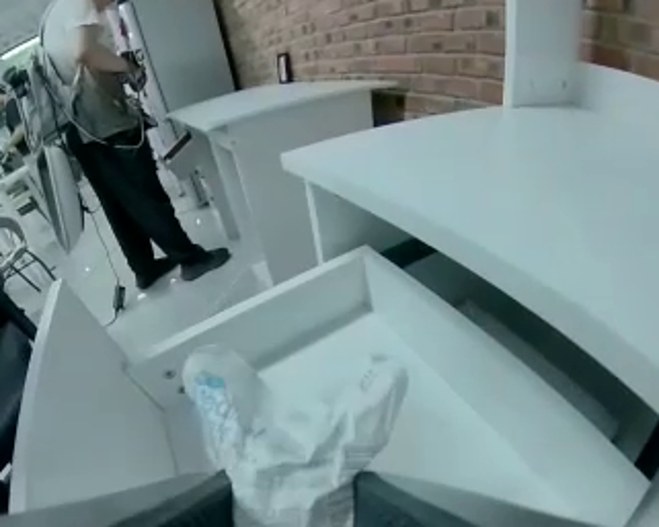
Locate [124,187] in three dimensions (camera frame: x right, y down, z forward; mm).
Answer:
(-917, -376, 1246)

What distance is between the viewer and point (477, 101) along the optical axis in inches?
30.02

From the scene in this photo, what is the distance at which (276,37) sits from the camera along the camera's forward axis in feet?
4.702

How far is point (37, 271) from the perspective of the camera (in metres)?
1.888

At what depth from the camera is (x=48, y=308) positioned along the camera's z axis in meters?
0.184

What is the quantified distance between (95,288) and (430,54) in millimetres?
2112

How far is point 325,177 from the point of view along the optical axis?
24.5cm

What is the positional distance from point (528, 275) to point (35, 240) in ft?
12.507

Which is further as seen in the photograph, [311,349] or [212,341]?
[311,349]

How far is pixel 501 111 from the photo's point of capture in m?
0.391

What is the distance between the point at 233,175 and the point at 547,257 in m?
1.080

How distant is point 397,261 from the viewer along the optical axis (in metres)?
0.425

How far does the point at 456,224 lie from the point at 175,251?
1598 millimetres

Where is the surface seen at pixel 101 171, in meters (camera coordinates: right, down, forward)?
(-0.996, -0.451, 1.181)

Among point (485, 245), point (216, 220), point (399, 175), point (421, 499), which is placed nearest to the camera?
point (421, 499)

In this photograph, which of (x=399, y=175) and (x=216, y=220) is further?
(x=216, y=220)

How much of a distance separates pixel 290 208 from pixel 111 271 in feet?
5.173

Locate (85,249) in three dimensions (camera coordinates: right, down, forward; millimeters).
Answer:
(-1998, -188, 2145)

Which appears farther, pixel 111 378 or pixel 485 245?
pixel 111 378

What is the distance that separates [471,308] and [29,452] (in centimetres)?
44.0

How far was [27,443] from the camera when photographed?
0.095m

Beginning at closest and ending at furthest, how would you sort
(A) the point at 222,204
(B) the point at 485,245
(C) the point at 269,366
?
1. (B) the point at 485,245
2. (C) the point at 269,366
3. (A) the point at 222,204

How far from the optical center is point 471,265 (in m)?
0.147
